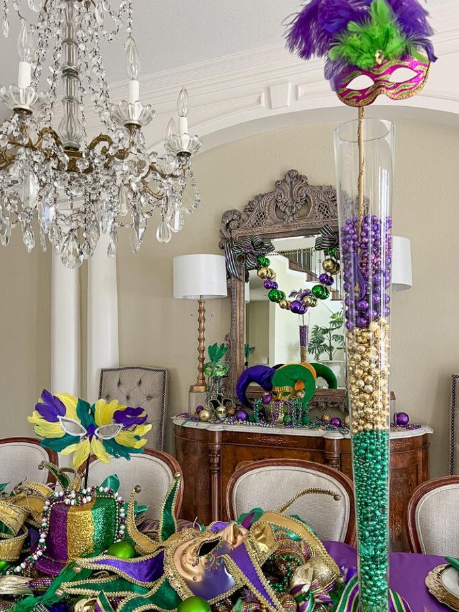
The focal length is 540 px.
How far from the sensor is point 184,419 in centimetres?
355

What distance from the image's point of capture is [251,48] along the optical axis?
361 centimetres

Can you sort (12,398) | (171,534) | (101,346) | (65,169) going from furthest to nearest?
(12,398) > (101,346) > (65,169) > (171,534)

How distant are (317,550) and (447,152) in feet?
9.33

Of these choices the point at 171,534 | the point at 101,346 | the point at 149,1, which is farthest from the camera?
the point at 101,346

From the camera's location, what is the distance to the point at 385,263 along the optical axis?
985 mm

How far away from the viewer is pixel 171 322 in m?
4.18

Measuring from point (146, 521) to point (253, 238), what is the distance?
7.92 feet

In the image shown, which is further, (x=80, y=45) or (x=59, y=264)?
(x=59, y=264)

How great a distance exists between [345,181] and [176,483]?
34.7 inches

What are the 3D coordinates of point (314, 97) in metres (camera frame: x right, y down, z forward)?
(0.55, -1.35, 3.55)

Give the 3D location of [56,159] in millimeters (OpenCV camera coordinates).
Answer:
(-607, -511, 1920)

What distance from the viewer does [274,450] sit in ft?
10.7

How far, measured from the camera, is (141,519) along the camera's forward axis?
174 centimetres

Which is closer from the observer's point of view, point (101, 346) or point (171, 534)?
point (171, 534)

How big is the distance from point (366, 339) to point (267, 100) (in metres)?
3.05

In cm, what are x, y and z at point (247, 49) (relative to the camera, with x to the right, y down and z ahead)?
(12, -169, 362)

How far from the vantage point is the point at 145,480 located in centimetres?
218

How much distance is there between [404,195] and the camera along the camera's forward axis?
3.50 m

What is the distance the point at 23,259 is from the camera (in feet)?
16.3

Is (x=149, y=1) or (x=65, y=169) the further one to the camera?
(x=149, y=1)

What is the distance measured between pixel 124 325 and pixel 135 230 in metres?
2.54

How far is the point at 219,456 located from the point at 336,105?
234 cm
